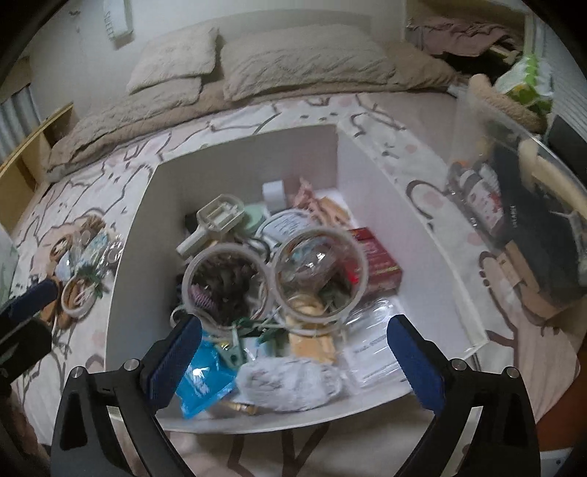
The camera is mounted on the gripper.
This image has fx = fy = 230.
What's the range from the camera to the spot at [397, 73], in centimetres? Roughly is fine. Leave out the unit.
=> 64
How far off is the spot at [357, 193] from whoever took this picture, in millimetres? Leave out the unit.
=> 282
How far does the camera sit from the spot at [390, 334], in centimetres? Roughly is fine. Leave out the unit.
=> 10
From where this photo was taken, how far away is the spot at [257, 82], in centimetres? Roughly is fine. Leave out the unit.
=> 62
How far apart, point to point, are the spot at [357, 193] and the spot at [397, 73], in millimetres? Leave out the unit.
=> 817
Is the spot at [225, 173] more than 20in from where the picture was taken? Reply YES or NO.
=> NO
